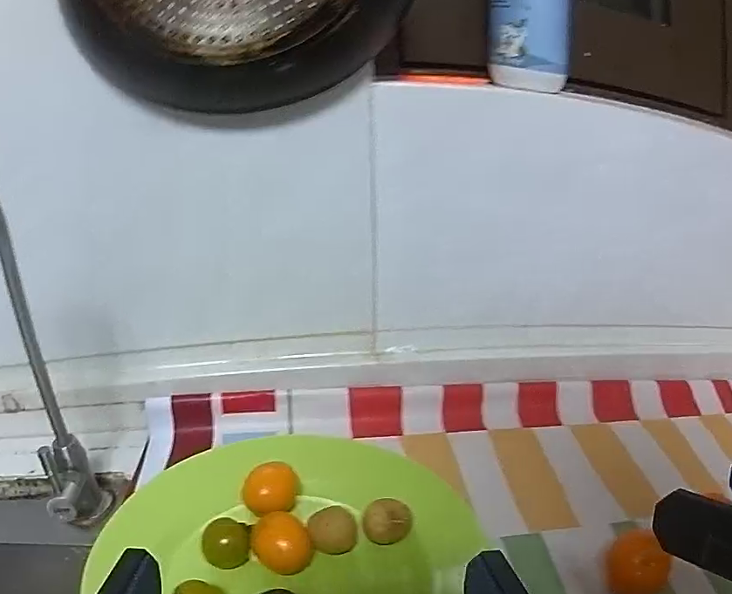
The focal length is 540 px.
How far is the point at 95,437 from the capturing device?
37.6 centimetres

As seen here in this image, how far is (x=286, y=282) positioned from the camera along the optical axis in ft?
1.260

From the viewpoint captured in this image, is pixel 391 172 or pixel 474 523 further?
pixel 391 172

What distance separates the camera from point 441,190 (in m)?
0.374

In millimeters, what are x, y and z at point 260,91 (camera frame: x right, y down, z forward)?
(-61, -130, 312)

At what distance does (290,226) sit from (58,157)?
173 mm

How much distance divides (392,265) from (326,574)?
0.219m

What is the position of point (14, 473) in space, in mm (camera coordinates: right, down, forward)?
(-274, 125, 336)

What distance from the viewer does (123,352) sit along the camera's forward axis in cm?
38.5

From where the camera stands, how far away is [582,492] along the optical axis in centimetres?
32.4

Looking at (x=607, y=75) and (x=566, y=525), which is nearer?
(x=566, y=525)

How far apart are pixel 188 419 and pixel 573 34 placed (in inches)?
17.89

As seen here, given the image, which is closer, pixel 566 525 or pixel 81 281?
pixel 566 525

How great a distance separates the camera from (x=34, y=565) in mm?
270

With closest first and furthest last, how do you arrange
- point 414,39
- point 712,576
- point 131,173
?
point 712,576, point 131,173, point 414,39

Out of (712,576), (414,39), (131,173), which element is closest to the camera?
(712,576)

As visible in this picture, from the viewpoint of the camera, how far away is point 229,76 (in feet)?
0.974

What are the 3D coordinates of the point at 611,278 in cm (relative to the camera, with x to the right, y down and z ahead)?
(20.4, -2.4, 41.6)

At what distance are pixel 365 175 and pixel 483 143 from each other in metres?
0.087

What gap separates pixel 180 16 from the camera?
27.0 centimetres

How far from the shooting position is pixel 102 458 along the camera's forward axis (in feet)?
1.169

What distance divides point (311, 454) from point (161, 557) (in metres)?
0.119

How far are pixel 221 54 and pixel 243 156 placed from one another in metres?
0.079
